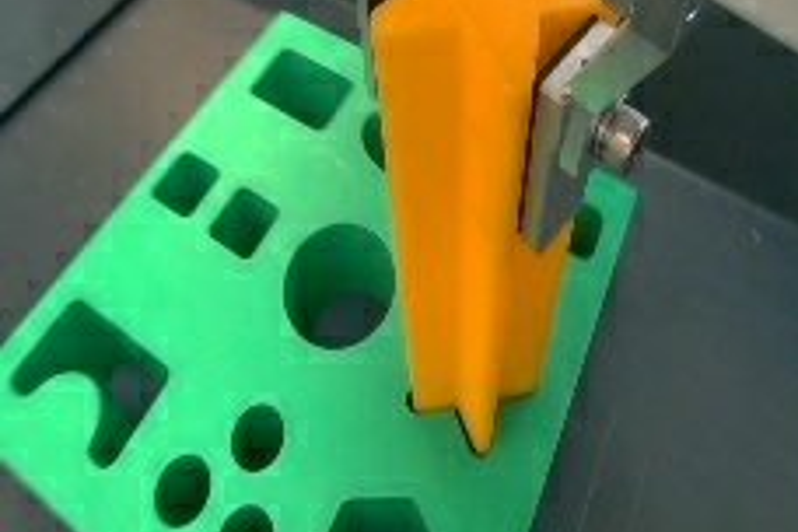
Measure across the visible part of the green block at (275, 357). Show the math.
True size ≈ 23.0 cm
Edge pixels: (78, 256), (538, 493)
Apparent size = √((538 − 78)² + (493 − 256)²) = 517 px
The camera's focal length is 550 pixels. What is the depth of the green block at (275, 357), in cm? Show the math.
Distance = focal length × true size / apparent size = 550 × 23.0 / 517 = 24.5 cm
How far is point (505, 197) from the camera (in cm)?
13.3
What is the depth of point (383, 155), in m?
0.323
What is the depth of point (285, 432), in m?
0.239
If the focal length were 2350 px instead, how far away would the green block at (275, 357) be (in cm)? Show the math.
Distance = focal length × true size / apparent size = 2350 × 23.0 / 517 = 104.5 cm
